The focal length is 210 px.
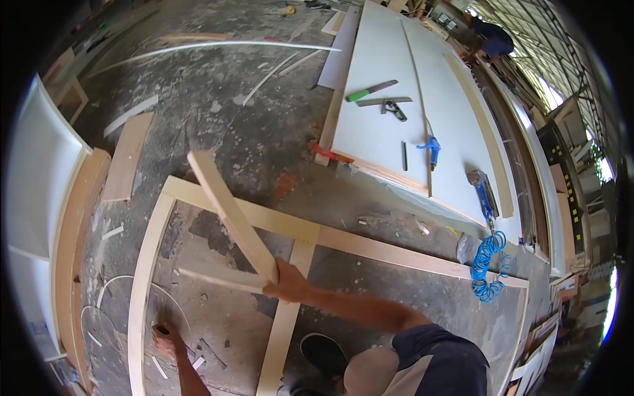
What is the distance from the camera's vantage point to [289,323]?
50.1 cm

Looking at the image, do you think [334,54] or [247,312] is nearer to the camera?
[247,312]

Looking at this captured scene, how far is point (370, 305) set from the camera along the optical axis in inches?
14.75

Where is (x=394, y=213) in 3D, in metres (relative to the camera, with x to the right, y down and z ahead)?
(0.278, 0.013, 0.717)

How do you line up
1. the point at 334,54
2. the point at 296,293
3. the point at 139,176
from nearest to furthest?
the point at 296,293 < the point at 139,176 < the point at 334,54

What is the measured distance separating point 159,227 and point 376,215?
71.5 centimetres

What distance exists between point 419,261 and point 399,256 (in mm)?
100

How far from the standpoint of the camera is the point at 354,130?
578 millimetres

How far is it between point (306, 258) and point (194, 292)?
0.36m

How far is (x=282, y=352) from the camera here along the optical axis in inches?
18.23

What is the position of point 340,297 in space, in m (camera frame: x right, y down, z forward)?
(0.046, 0.181, 0.391)

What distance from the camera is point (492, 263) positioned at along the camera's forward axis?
831 mm

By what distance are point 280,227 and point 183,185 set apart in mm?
339

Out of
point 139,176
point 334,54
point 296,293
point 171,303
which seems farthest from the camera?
point 334,54

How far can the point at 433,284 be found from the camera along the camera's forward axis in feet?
2.24

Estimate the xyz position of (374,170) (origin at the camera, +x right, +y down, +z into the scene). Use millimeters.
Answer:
(167, -117, 591)

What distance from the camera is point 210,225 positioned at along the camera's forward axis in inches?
21.98

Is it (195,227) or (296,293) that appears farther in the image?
(195,227)

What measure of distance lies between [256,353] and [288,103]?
0.90 m

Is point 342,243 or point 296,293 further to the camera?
point 342,243

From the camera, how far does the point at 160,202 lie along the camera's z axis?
1.615ft

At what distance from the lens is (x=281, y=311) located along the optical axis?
511 millimetres

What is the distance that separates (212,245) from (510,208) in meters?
1.22
